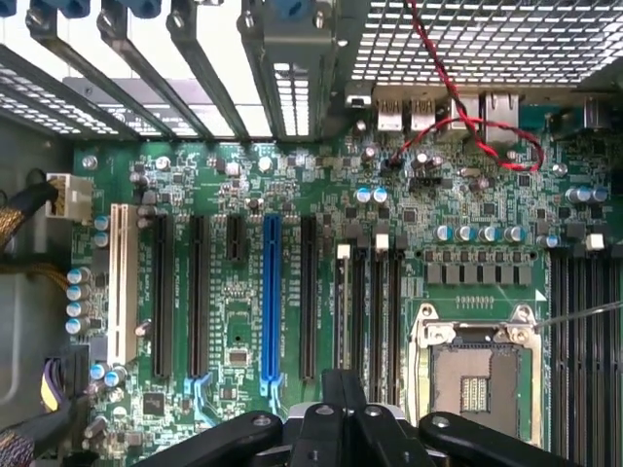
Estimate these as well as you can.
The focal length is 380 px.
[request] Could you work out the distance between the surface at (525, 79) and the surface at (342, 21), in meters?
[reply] 0.102 m.
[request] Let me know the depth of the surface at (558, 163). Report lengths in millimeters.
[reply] 219 mm.
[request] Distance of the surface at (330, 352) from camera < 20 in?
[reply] Yes.
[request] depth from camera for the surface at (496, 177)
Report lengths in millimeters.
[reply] 221 mm.
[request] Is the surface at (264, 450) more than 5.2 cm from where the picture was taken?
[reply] Yes.
